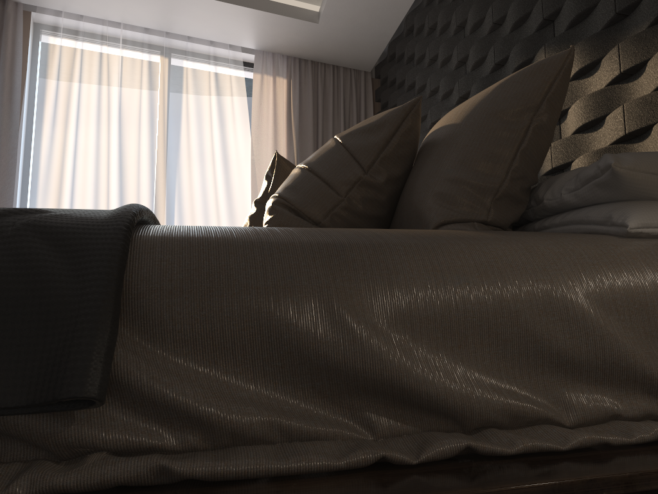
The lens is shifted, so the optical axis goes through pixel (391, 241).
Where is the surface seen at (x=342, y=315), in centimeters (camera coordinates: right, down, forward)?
(-6, 10, 75)

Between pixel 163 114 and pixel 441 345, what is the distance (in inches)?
145

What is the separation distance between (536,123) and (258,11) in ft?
9.72

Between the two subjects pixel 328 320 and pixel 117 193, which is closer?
pixel 328 320

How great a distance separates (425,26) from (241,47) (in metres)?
1.57

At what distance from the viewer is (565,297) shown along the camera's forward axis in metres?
0.85

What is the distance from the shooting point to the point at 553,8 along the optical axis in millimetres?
2147

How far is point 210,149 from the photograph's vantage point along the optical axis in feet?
13.3

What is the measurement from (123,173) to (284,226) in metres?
2.80

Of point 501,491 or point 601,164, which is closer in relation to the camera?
point 501,491

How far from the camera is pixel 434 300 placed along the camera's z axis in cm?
80

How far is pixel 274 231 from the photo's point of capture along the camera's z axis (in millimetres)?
862

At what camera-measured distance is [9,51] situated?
3536mm

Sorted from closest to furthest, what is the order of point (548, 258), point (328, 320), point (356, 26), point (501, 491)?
1. point (501, 491)
2. point (328, 320)
3. point (548, 258)
4. point (356, 26)

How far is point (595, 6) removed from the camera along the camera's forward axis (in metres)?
1.93

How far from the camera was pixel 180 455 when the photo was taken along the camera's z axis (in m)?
0.66

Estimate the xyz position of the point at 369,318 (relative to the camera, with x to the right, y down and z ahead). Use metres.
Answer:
(-0.03, 0.10, 0.77)

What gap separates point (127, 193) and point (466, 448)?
3577 millimetres

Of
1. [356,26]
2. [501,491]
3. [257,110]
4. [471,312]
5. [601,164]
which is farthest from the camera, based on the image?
[257,110]

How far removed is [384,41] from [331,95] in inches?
24.3

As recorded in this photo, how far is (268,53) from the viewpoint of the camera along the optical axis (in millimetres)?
4350

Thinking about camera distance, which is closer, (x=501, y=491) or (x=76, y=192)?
(x=501, y=491)

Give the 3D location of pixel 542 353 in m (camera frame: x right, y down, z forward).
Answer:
(0.22, 0.16, 0.83)
